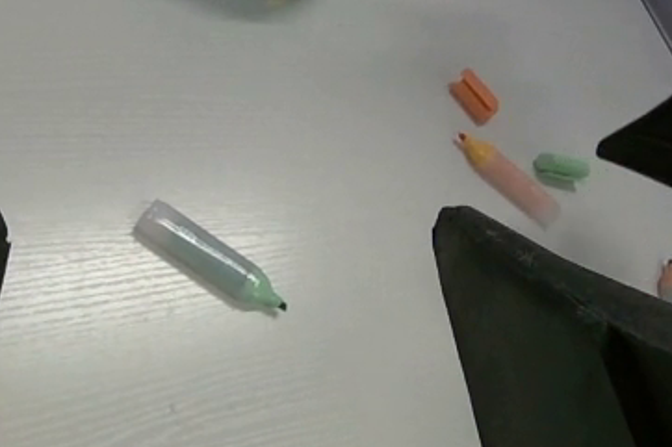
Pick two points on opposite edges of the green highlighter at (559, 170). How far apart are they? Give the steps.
Actual size ≈ 4.5 cm
Edges: (533, 164), (585, 177)
Apparent size = √((585 - 533)² + (177 - 164)²) = 54 px
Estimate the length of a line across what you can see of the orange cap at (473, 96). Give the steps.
Actual size ≈ 4.1 cm
Edges: (459, 79), (491, 117)
Apparent size = √((491 - 459)² + (117 - 79)²) = 50 px
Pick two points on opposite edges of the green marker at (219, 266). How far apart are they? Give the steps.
Actual size ≈ 10.1 cm
Edges: (143, 215), (284, 309)
Apparent size = √((284 - 143)² + (309 - 215)²) = 169 px
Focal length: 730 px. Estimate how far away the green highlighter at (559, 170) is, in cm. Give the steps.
Distance from the camera = focal length × actual size / apparent size = 730 × 4.5 / 54 = 60.8 cm
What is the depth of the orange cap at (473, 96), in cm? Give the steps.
Distance from the camera = focal length × actual size / apparent size = 730 × 4.1 / 50 = 59.9 cm
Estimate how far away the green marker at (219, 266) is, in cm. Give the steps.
Distance from the camera = focal length × actual size / apparent size = 730 × 10.1 / 169 = 43.6 cm
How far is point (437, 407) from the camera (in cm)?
45.7
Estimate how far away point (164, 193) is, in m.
0.449
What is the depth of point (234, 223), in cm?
45.9
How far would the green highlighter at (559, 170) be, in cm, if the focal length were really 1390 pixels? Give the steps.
Distance from the camera = focal length × actual size / apparent size = 1390 × 4.5 / 54 = 115.8 cm
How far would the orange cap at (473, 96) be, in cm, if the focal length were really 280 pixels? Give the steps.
Distance from the camera = focal length × actual size / apparent size = 280 × 4.1 / 50 = 23.0 cm
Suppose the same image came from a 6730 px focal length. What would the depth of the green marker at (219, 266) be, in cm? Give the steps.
Distance from the camera = focal length × actual size / apparent size = 6730 × 10.1 / 169 = 402.2 cm
